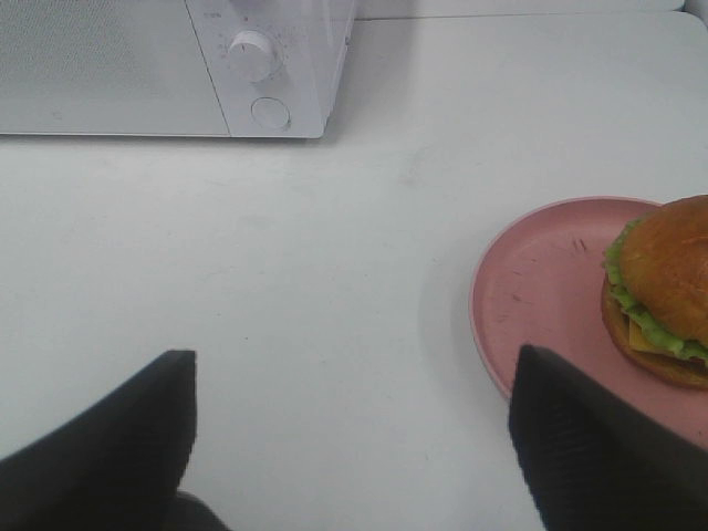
I want to know how far pixel <172, 219> is from the camera. No need to be exact.
493 mm

What is the depth value of the burger at <664, 292>? No need to be exact.
305 mm

The pink plate at <542, 288> and pixel <658, 44>: which is further from the camera?
pixel <658, 44>

Pixel <239, 121> — depth? No need to be exact.
518 mm

What is the true 3D distance from the burger at <664, 292> to the pink plate at <542, 288>? No need to be exact.
107 mm

Where along the depth axis is pixel <363, 32>, counting from the camera? No need to be exact.
665 mm

Okay, pixel <672, 510> versus pixel <159, 498>: which one's closer to the camera?
pixel <672, 510>

